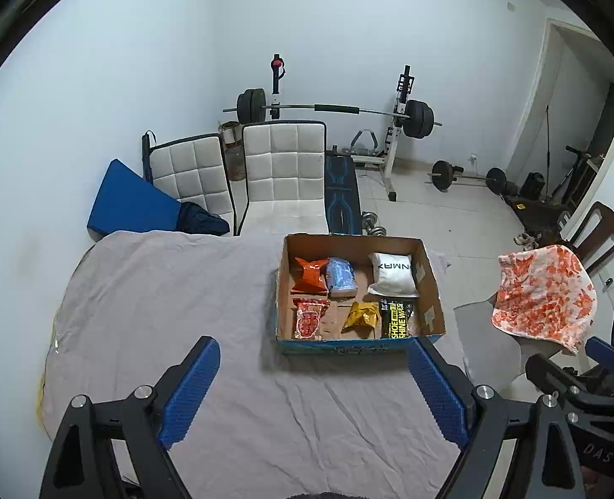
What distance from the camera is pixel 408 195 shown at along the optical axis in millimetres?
2124

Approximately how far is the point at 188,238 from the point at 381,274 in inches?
22.41

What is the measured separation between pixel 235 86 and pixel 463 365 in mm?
2308

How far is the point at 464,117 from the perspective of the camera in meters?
1.92

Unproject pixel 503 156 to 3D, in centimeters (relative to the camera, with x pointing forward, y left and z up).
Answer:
(215.1, -221.2, 110.3)

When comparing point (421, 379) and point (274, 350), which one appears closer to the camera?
point (421, 379)

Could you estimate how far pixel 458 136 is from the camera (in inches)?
82.22

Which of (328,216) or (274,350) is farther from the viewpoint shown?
(328,216)

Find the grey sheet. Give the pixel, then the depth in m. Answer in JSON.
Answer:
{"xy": [156, 300], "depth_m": 0.590}

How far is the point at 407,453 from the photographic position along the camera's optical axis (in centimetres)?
36.6

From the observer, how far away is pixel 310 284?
0.60 meters

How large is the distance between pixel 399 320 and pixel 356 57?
204.4cm

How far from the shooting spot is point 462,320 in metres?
0.87

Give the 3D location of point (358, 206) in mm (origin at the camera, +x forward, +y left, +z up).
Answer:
(1757, -358, 305)

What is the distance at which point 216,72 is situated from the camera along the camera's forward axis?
5.221 ft

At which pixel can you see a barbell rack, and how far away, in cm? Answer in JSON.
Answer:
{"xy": [332, 109], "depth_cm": 172.4}

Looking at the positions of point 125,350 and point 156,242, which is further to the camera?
point 156,242

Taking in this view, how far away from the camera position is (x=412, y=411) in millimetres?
427

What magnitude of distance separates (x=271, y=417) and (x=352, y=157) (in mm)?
2228
